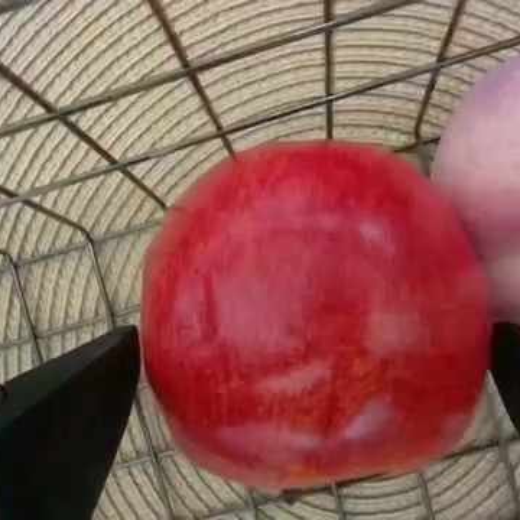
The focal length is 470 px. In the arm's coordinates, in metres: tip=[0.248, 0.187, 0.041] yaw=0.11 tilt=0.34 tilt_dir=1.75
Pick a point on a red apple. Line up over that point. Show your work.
Red apple: pixel (311, 311)
Where the gripper would land: (314, 346)
Gap right in the picture ≈ -0.002 m
Gap up in the picture ≈ 0.010 m
Picture right, in the arm's axes = (cos(yaw), sin(yaw)) = (cos(0.11), sin(0.11)) = (0.994, 0.110)
Picture up, in the arm's axes = (-sin(yaw), cos(yaw)) = (-0.110, 0.994)
Move = gap right * picture right + gap up * picture up = -0.002 * (0.994, 0.110) + 0.010 * (-0.110, 0.994) = (-0.003, 0.010) m
New position = tip + move = (0.248, 0.187) + (-0.003, 0.010) = (0.245, 0.197) m
Length of the move = sqrt((-0.003)^2 + 0.010^2) = 0.010 m
Lined up before the move (within 0.02 m)? 0.010 < 0.02, so yes
